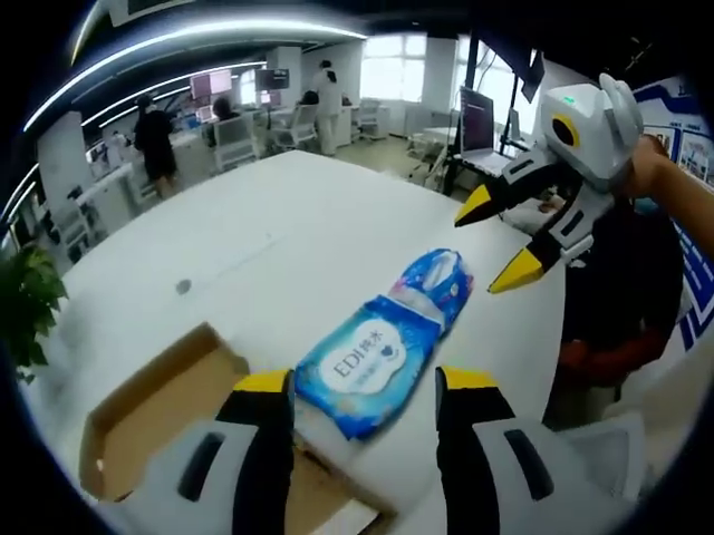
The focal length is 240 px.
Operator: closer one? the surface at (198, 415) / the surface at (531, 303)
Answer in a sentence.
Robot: The surface at (198, 415) is closer to the camera.
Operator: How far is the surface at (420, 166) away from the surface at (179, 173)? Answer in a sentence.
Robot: My estimate is 121.6 in.
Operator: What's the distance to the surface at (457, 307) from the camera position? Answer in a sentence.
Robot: I'd say 12.9 in.
